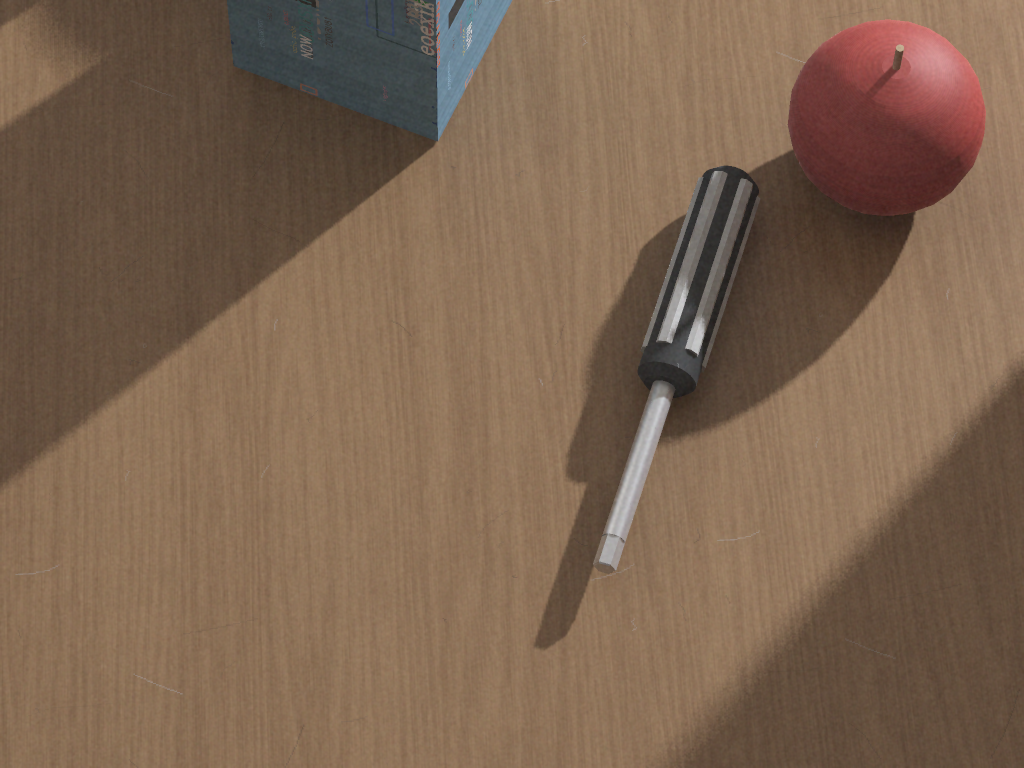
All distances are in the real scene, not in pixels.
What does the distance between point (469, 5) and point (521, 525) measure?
0.545ft

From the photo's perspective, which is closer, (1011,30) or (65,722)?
(65,722)

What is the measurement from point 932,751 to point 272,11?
0.307 meters

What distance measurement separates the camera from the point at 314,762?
1.006m

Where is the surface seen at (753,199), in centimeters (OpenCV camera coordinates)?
(7.5, -5.8, 108.6)

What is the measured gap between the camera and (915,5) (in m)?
1.139

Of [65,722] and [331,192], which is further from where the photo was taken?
[331,192]

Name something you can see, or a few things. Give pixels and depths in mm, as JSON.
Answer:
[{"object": "screwdriver", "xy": [683, 327], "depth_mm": 1056}]

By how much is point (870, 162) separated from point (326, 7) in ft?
0.570

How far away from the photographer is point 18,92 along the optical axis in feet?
3.668

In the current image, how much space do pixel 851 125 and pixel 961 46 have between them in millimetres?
91

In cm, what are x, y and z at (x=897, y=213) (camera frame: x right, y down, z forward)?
(12.0, -5.3, 107.9)

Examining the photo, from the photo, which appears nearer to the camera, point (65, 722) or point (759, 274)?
point (65, 722)

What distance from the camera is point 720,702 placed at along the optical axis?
1.017 meters

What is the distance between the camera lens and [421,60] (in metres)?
1.073

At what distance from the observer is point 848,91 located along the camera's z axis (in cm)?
105.8

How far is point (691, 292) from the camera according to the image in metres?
1.062

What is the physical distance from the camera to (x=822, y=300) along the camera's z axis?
1084 mm
